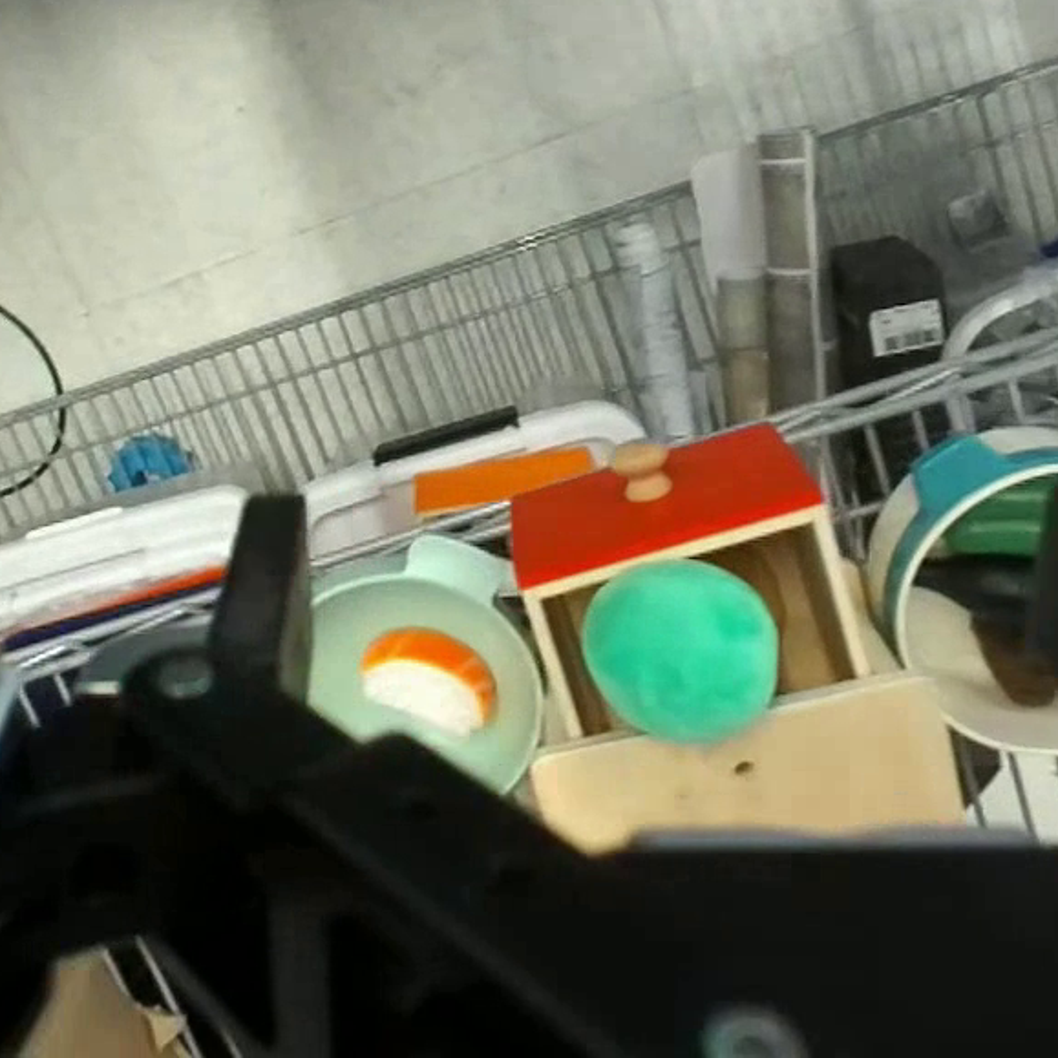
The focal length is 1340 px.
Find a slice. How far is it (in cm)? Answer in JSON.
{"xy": [428, 680], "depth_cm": 56.9}
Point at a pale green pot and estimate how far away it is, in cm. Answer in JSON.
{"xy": [337, 658], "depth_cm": 56.9}
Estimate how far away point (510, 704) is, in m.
0.56
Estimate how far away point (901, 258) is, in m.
1.06
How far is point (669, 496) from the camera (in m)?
0.51
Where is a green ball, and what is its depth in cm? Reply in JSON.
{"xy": [680, 649], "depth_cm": 44.3}
